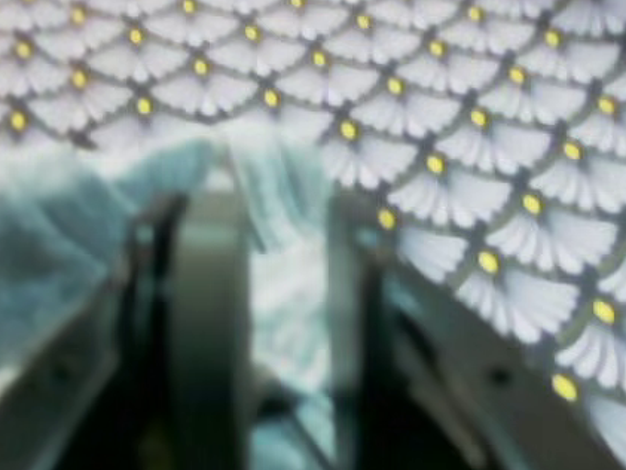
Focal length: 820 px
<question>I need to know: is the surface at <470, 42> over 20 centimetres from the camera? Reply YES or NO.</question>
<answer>YES</answer>
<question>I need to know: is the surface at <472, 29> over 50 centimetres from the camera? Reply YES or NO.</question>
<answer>NO</answer>
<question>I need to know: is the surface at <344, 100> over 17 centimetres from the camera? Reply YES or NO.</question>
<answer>YES</answer>
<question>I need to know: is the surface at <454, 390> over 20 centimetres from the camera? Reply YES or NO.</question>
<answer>NO</answer>
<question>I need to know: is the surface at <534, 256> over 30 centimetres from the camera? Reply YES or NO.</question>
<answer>NO</answer>
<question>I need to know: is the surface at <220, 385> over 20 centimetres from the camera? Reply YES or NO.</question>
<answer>NO</answer>
